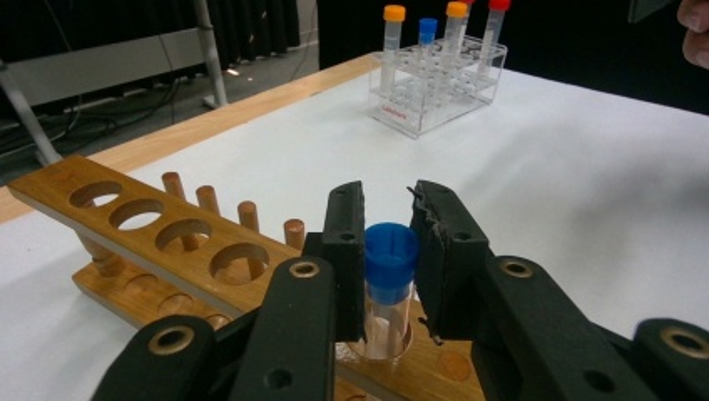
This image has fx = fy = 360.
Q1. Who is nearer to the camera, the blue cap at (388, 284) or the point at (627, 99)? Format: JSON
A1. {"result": "blue cap at (388, 284)"}

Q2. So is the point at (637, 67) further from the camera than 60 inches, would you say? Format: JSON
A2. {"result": false}

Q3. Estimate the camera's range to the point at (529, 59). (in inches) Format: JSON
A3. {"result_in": 40.0}

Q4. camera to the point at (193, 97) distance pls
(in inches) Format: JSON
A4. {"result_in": 77.8}

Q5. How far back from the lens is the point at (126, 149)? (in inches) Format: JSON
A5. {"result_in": 16.2}

